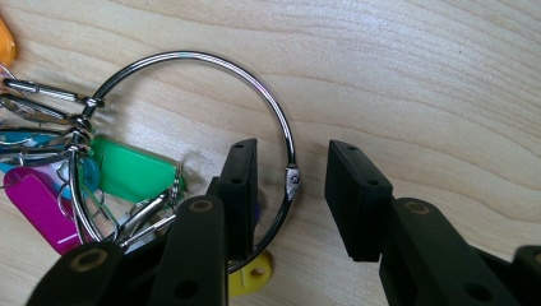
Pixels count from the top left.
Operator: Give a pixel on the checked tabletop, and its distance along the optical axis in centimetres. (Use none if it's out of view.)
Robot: none
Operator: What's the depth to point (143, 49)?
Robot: 11 cm
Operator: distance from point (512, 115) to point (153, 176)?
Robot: 14 cm
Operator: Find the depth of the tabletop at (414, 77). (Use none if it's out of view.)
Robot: 11 cm
